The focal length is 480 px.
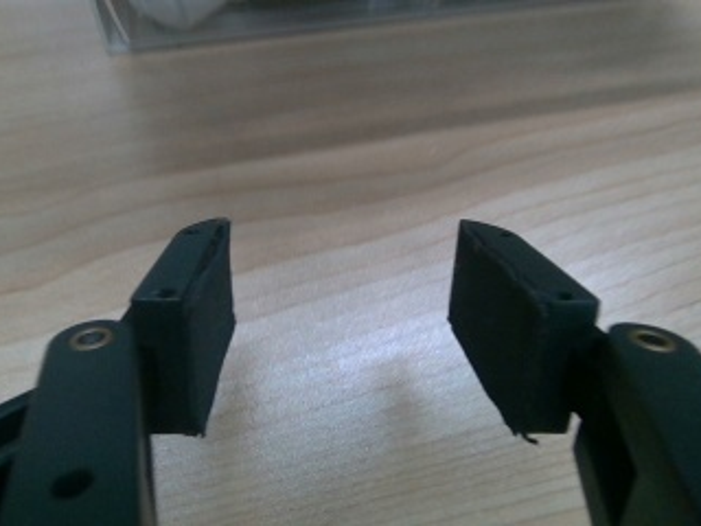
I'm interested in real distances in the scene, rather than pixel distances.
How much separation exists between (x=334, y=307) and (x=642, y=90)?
0.160m

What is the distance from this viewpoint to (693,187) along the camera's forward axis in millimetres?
175

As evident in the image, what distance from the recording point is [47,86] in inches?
6.63

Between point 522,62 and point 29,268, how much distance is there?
198mm

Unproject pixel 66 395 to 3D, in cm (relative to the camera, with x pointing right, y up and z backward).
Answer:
(-3.7, -1.7, -6.0)

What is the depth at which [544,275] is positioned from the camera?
0.276 ft

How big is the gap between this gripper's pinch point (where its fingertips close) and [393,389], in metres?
0.045

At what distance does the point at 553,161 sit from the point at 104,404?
16.5 cm

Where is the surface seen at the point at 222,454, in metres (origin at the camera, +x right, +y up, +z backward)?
(-0.031, -0.047, -0.114)

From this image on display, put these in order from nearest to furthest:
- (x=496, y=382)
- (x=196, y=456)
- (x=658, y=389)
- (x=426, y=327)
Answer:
(x=658, y=389) → (x=496, y=382) → (x=196, y=456) → (x=426, y=327)

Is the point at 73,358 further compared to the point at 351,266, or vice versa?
the point at 351,266

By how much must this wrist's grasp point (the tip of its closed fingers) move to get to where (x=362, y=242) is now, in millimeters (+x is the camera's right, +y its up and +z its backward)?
(7, 2, -41)

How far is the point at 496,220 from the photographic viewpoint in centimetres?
15.9

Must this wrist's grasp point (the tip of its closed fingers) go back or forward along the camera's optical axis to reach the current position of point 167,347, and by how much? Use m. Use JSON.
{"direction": "back", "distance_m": 0.033}

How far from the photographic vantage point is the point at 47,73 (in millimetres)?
172

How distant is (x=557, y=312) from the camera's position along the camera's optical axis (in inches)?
2.98

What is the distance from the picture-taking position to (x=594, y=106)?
0.632 ft

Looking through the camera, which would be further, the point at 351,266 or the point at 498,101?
the point at 498,101

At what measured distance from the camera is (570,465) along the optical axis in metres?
0.123

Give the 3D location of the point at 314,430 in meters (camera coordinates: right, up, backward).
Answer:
(-0.009, -0.042, -0.119)

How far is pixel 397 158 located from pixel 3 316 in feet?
0.430

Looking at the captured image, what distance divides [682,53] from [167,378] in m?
0.247

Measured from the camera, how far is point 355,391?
0.126 meters

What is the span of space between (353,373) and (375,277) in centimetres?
3.0

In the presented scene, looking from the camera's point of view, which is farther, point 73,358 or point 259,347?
point 259,347

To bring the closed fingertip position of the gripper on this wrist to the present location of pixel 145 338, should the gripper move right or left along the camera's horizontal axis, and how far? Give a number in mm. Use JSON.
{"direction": "left", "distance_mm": 29}

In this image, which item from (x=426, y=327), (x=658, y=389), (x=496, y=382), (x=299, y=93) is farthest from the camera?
(x=299, y=93)
